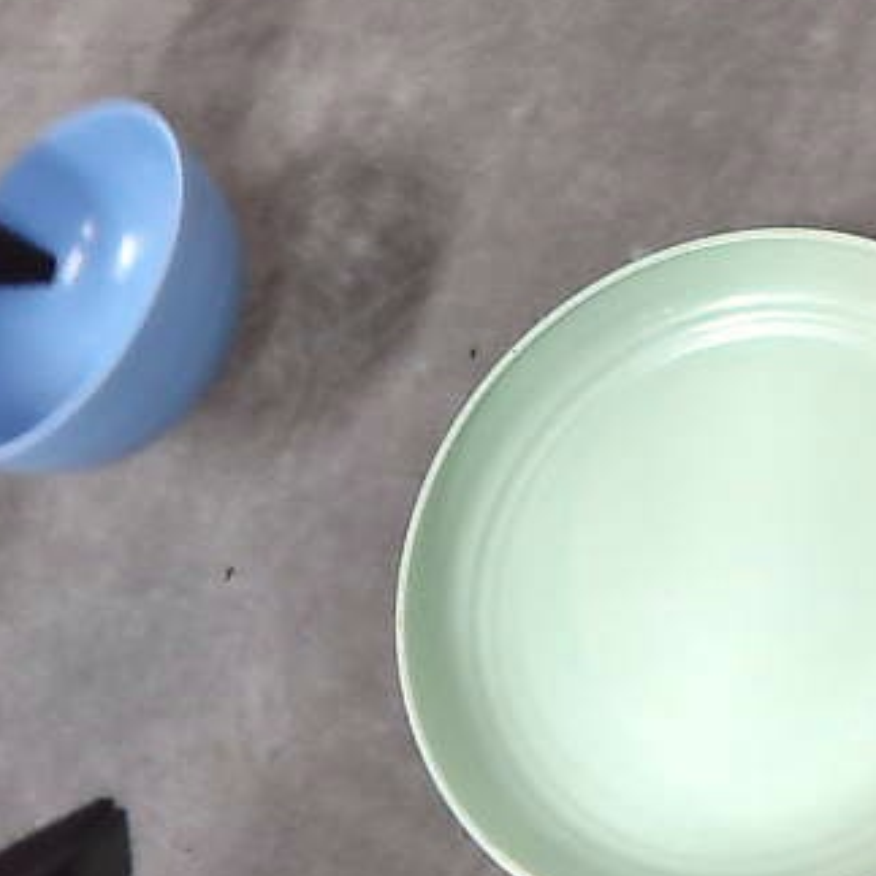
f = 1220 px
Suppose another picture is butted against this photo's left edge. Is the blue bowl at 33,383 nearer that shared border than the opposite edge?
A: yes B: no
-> A
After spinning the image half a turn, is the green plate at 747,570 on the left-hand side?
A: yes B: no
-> A
